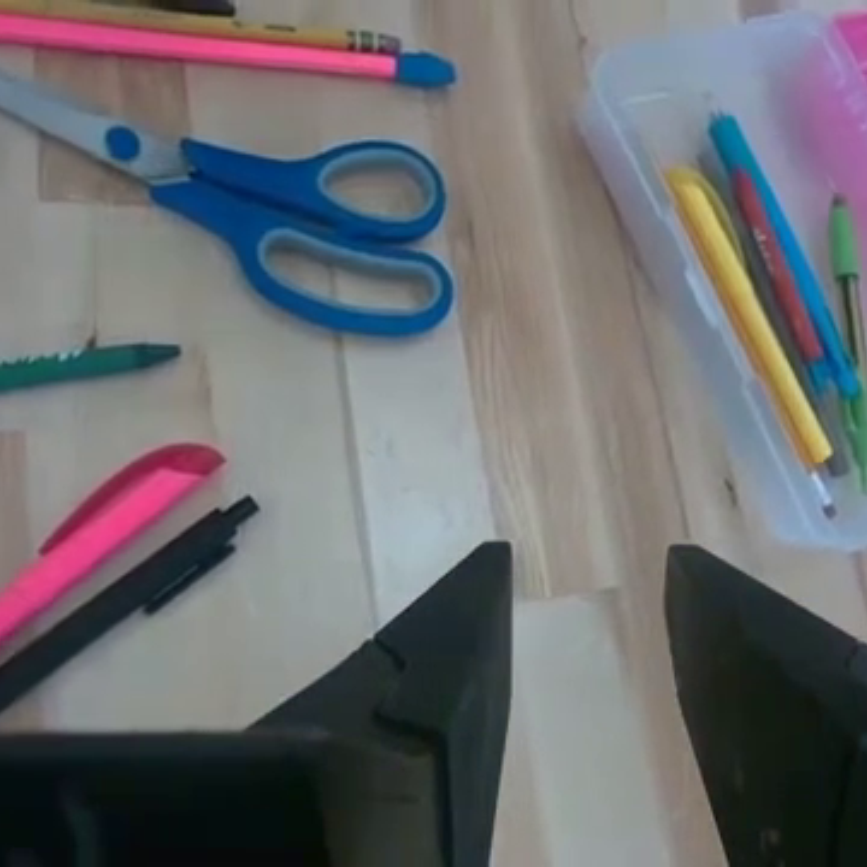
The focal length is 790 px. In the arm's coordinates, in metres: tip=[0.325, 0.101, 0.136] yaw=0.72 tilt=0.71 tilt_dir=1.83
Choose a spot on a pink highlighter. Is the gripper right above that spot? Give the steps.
Pink highlighter: at (169, 470)
Going straight down, the gripper lands at: (375, 615)
Error right in the image ~ -0.065 m
Error up in the image ~ 0.040 m
Image right, in the arm's axes = (cos(yaw), sin(yaw)) = (cos(0.72), sin(0.72)) = (0.752, 0.659)
Image up, in the arm's axes = (-sin(yaw), cos(yaw)) = (-0.659, 0.752)
Move = error right * image right + error up * image up = -0.065 * (0.752, 0.659) + 0.040 * (-0.659, 0.752) = (-0.075, -0.013) m
Target = tip + move = (0.325, 0.101) + (-0.075, -0.013) = (0.250, 0.088) m
Distance to move = sqrt((-0.075)**2 + (-0.013)**2) = 0.076 m
Lined up (within 0.02 m)? 0.076 >= 0.02, so no
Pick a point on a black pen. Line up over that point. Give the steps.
Black pen: at (191, 555)
Going straight down, the gripper lands at: (375, 615)
Error right in the image ~ -0.056 m
Error up in the image ~ 0.016 m
Image right, in the arm's axes = (cos(yaw), sin(yaw)) = (cos(0.72), sin(0.72)) = (0.752, 0.659)
Image up, in the arm's axes = (-sin(yaw), cos(yaw)) = (-0.659, 0.752)
Move = error right * image right + error up * image up = -0.056 * (0.752, 0.659) + 0.016 * (-0.659, 0.752) = (-0.053, -0.025) m
Target = tip + move = (0.325, 0.101) + (-0.053, -0.025) = (0.272, 0.076) m
Distance to move = sqrt((-0.053)**2 + (-0.025)**2) = 0.059 m
Lined up before the move (within 0.02 m)? 0.059 >= 0.02, so no
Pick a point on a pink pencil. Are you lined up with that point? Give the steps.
Pink pencil: at (422, 71)
Going straight down, the gripper lands at: (375, 615)
Error right in the image ~ 0.007 m
Error up in the image ~ 0.205 m
Image right, in the arm's axes = (cos(yaw), sin(yaw)) = (cos(0.72), sin(0.72)) = (0.752, 0.659)
Image up, in the arm's axes = (-sin(yaw), cos(yaw)) = (-0.659, 0.752)
Move = error right * image right + error up * image up = 0.007 * (0.752, 0.659) + 0.205 * (-0.659, 0.752) = (-0.130, 0.159) m
Target = tip + move = (0.325, 0.101) + (-0.130, 0.159) = (0.195, 0.260) m
Distance to move = sqrt((-0.130)**2 + 0.159**2) = 0.205 m
Lined up (within 0.02 m)? 0.205 >= 0.02, so no
